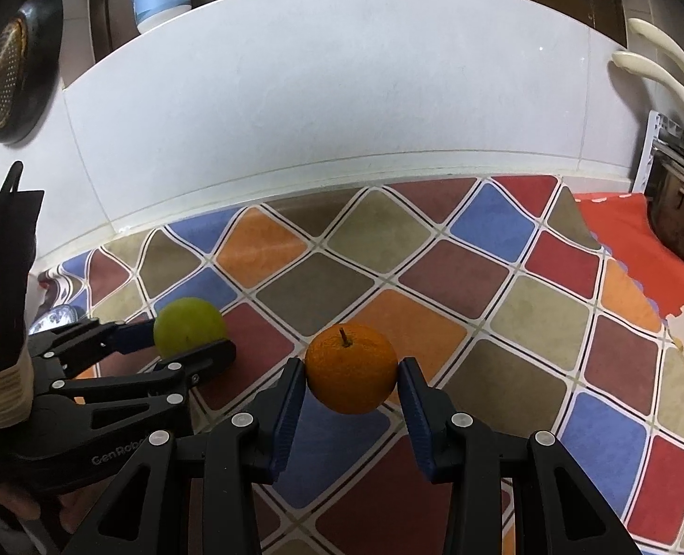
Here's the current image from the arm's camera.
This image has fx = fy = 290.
| point (230, 326) depth (centimetres) | 20 |
| closer one (point (400, 338), point (369, 125)) | point (400, 338) |
| measured distance point (412, 352) to point (369, 125) (centimetres) | 20 |
| point (184, 122) distance from viewpoint (centimetres) | 21 |
| depth at point (578, 412) (centimetres) | 11 |
| farther from lens, point (412, 352) or point (121, 271) | point (121, 271) |
| straight-line distance point (184, 122) to point (121, 271) (centimetres) | 19 |
